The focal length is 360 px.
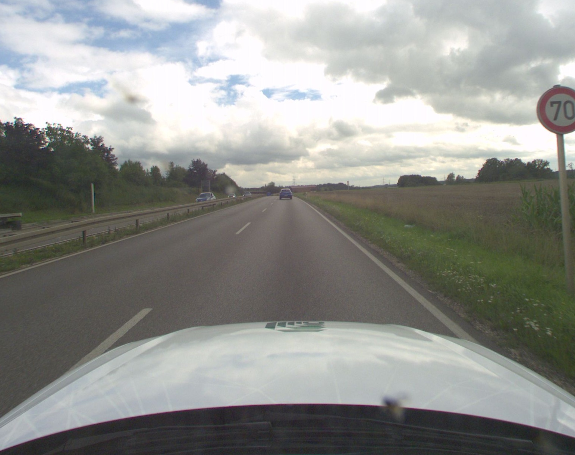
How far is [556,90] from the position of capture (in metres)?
4.45

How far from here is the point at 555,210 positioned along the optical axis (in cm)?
1056

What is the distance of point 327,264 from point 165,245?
5406 mm

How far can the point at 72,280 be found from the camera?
669 cm

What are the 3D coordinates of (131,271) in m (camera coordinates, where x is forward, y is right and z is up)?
(7.10, -3.00, -0.82)

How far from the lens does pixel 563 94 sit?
446cm

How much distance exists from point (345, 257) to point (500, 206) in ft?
38.7

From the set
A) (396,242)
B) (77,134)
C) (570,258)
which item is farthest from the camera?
(77,134)

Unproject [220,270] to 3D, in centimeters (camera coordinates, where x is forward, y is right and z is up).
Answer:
(703, -127, -78)

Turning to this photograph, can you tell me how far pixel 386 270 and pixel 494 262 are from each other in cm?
191

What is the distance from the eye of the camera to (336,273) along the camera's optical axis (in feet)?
21.5

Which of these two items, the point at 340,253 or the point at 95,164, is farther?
the point at 95,164

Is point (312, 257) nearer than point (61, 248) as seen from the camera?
Yes

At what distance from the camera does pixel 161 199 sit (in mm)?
69511

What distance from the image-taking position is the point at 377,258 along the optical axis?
778 cm

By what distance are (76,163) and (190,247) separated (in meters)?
34.7

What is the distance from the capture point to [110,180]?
5477cm

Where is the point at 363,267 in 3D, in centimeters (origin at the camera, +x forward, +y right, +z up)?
(703, 144, -73)

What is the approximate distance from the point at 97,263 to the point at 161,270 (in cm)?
204

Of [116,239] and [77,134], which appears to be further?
[77,134]

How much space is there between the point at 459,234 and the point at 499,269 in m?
6.62

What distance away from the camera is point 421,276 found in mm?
6179

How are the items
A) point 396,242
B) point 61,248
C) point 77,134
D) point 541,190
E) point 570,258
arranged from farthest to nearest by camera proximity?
point 77,134
point 541,190
point 61,248
point 396,242
point 570,258
